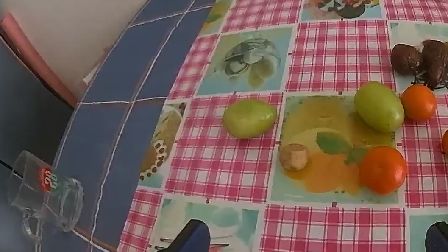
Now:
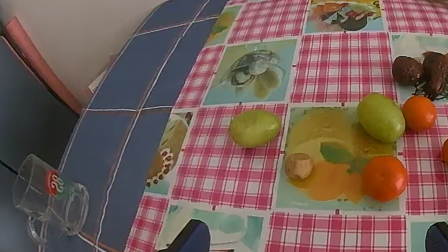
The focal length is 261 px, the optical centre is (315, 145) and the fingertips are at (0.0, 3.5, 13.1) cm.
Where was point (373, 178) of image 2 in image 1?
[371, 169]
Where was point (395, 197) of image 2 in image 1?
[394, 190]
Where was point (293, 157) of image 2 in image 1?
[288, 148]
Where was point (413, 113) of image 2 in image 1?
[412, 103]
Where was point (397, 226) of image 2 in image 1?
[396, 220]
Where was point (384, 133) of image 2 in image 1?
[383, 123]
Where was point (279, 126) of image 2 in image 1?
[275, 116]
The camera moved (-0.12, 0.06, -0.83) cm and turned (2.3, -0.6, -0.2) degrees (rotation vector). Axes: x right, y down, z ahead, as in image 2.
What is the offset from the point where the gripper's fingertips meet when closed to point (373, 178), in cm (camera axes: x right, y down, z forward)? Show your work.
In image 1: (371, 169)
Lens distortion: small
Without the rotation = (371, 169) rotated by (-2.3, 0.6, 0.2) degrees = (374, 180)
Disparity in y = 180 − 178 = 2 px, too small to triangulate
Depth ≈ 21.2 cm
Right of the camera = (x − centre x) × depth / focal length = (373 − 315) × 21.2 / 261 = 4.7 cm
Down from the camera = (y − centre y) × depth / focal length = (178 − 145) × 21.2 / 261 = 2.7 cm
Offset = (right, down, depth) − fingertips = (4.7, 2.7, 21.2) − (0.0, 3.5, 13.1) = (4.7, -0.8, 8.1) cm
Between the fingers? no
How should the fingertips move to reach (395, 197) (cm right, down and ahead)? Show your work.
In image 1: (394, 190)
Lens distortion: small
Without the rotation = (394, 190) rotated by (-2.3, 0.6, 0.2) degrees = (397, 201)
Disparity in y = 201 − 197 = 4 px, too small to triangulate
Depth ≈ 21.2 cm
Right of the camera ≈ 6.8 cm
Down from the camera ≈ 4.5 cm
Offset = (right, down, depth) − fingertips = (6.8, 4.5, 21.2) − (0.0, 3.5, 13.1) = (6.8, 1.0, 8.1) cm
Between the fingers? no
